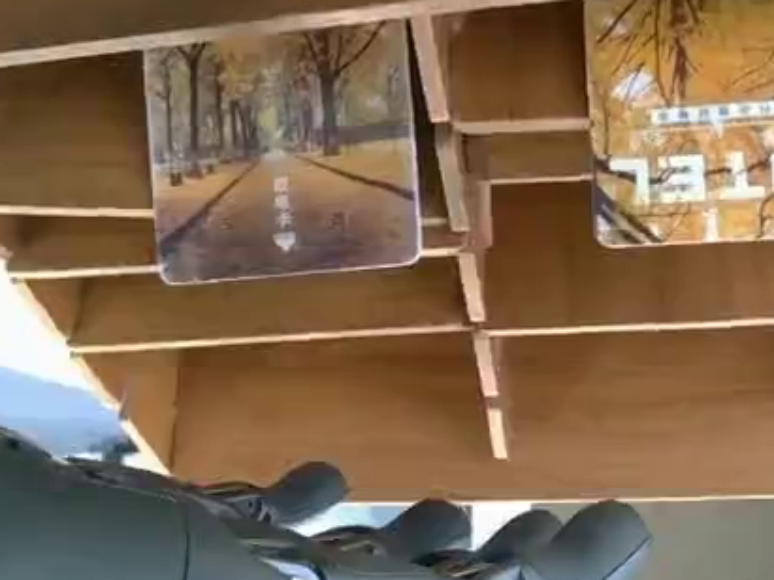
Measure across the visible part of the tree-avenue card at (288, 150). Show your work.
True span: about 5.8 cm
Opposite edges: (151, 162), (412, 141)
Span in the image = sqrt((412 - 151)^2 + (162 - 141)^2) = 262 px
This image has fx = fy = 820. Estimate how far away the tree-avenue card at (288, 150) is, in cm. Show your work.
Depth = focal length * true span / span in the image = 820 * 5.8 / 262 = 18.2 cm
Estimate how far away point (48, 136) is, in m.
0.187
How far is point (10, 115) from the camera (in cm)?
18.8
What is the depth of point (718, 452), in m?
0.231
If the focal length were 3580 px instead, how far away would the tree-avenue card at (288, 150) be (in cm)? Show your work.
Depth = focal length * true span / span in the image = 3580 * 5.8 / 262 = 79.3 cm
